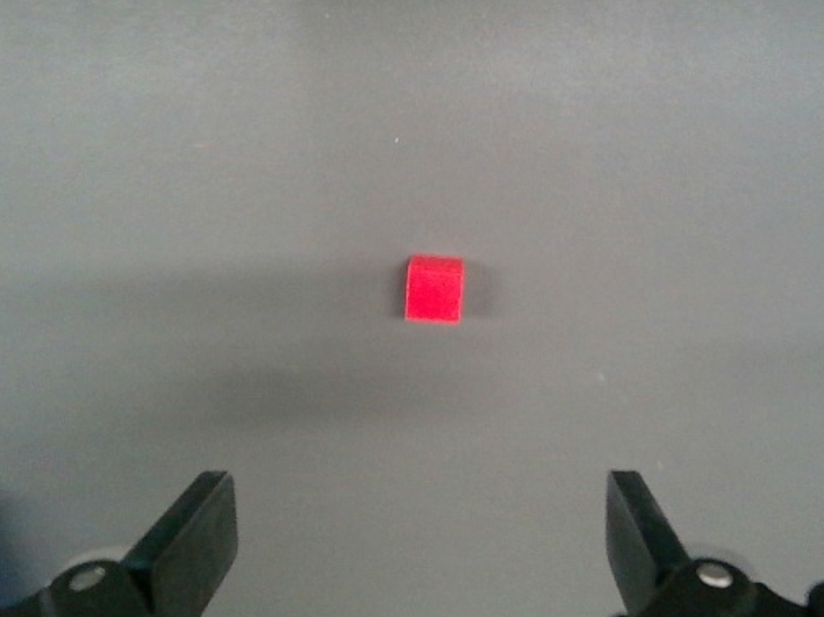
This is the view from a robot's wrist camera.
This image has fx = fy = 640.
(1) How far is the red cube from where the picture was taken?
Solution: 42.0 cm
(2) width of the red cube?
Solution: 3.8 cm
